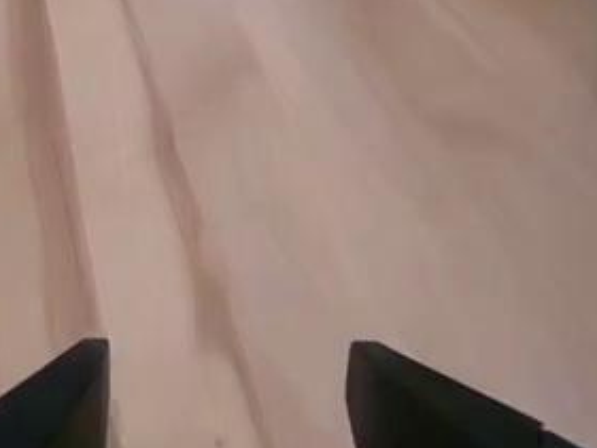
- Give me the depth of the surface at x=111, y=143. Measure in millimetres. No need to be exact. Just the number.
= 303
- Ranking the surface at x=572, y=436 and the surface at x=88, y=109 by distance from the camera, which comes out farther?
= surface at x=88, y=109
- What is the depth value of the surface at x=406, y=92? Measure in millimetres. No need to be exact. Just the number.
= 274
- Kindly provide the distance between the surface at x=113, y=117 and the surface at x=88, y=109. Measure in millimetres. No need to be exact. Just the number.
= 19
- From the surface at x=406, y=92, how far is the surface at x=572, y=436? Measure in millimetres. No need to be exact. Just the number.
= 136
